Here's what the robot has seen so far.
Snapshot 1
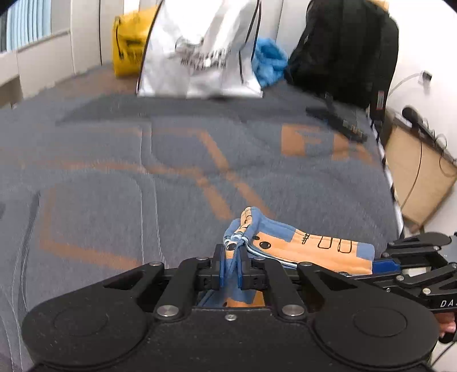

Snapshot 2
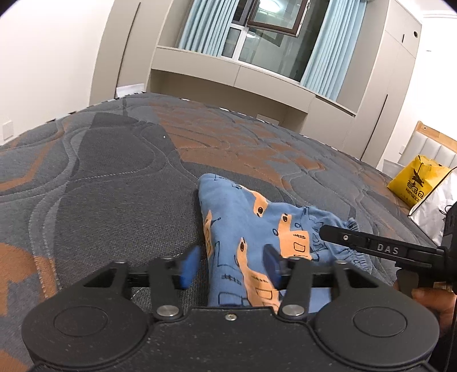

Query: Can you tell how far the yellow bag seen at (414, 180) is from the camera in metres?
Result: From the lens, the yellow bag seen at (414, 180) is about 0.714 m away.
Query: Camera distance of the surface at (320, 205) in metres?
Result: The depth at the surface at (320, 205) is 0.432 m.
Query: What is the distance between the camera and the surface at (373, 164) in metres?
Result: The depth at the surface at (373, 164) is 1.914 m.
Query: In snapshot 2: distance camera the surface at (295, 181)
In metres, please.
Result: In camera coordinates, the surface at (295, 181) has a depth of 0.508 m.
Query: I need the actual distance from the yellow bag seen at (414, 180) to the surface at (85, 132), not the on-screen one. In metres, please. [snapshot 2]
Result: The yellow bag seen at (414, 180) and the surface at (85, 132) are 1.221 m apart.
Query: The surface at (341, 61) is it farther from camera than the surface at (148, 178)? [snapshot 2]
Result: yep
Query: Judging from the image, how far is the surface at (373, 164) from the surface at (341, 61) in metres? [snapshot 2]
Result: The surface at (341, 61) lies at a distance from the surface at (373, 164) of about 1.206 m.
